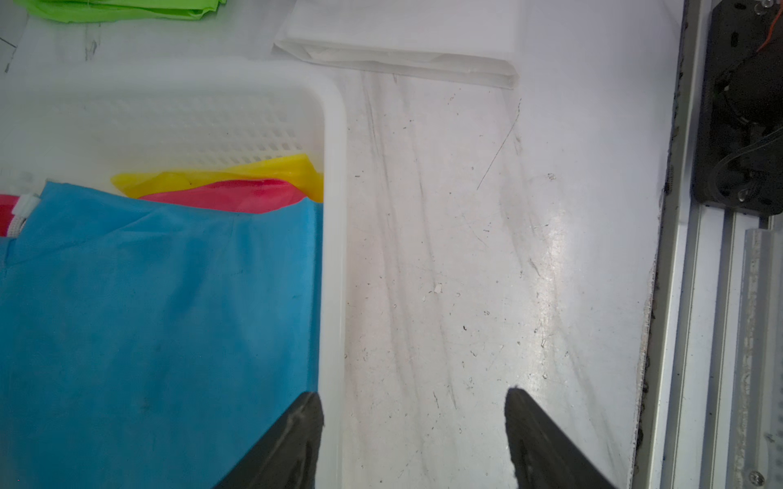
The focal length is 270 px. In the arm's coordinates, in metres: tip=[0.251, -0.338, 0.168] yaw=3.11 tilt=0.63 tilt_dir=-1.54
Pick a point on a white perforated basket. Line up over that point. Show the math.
White perforated basket: at (91, 121)
Going straight down, the gripper lands at: (408, 334)
Error right in the image: about -0.230 m
Error up in the image: about 0.150 m
Image right, in the arm's axes = (cos(yaw), sin(yaw)) = (cos(3.11), sin(3.11)) = (-1.000, 0.032)
Image up, in the arm's axes = (-sin(yaw), cos(yaw)) = (-0.032, -1.000)
Move = error right * image right + error up * image up = -0.230 * (-1.000, 0.032) + 0.150 * (-0.032, -1.000) = (0.225, -0.157) m
New position = tip + move = (0.251, -0.338) + (0.225, -0.157) = (0.476, -0.495) m
Length of the move = sqrt(0.225^2 + (-0.157)^2) = 0.274 m
Lined up before moving (within 0.02 m)? 0.274 >= 0.02, so no
